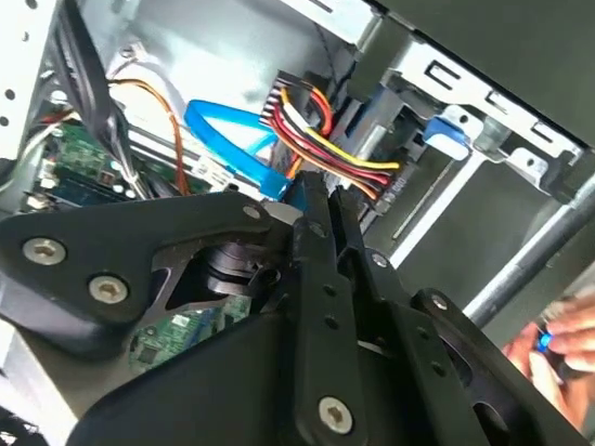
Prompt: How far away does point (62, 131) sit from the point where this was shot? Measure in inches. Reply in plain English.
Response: Along the camera's viewing axis, point (62, 131) is 11.3 inches out.

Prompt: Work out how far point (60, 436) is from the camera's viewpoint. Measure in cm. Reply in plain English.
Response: Point (60, 436) lies at roughly 6.0 centimeters from the camera.

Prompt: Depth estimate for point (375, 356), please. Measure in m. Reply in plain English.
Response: From the lens, point (375, 356) is about 0.089 meters away.

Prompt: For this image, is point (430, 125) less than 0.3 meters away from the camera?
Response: Yes

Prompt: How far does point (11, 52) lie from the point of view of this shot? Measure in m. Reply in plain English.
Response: From the lens, point (11, 52) is about 0.132 meters away.

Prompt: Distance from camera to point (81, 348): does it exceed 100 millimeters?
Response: No

